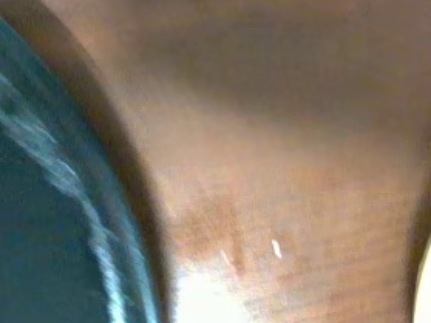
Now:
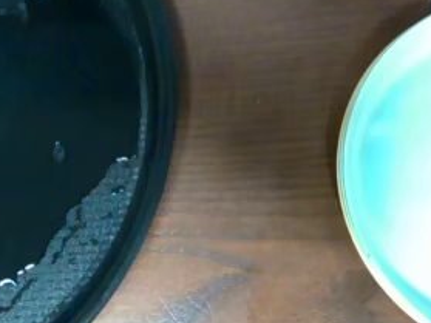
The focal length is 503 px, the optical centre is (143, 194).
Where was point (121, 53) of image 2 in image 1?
[61, 211]
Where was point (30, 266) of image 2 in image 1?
out of view
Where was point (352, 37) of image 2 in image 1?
[405, 126]
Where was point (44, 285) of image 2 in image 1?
out of view
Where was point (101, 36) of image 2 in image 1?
[25, 189]
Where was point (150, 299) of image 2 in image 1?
out of view
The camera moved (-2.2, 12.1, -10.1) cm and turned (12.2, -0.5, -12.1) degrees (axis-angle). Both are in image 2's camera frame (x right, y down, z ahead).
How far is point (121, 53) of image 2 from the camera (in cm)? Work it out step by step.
In image 1: (61, 211)
Lens distortion: small
Corrected for the turn = (61, 211) rotated by (-12.2, 0.5, 12.1) degrees = (50, 302)
Parallax in y = 302 - 53 = 249 px
Pixels from centre = 302 - 194 = 108 px
Depth = (focal length · move down - pixels from centre · move ahead) / parallax = (503 · 12.1 - 108 · (-10.1)) / 249 = (6086.3 - (-1090.8)) / 249 = 7177.1 / 249 = 28.8 cm
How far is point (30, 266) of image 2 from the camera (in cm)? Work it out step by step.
In image 1: out of view, so can't triangulate
Depth by eye ≈ 27.6 cm
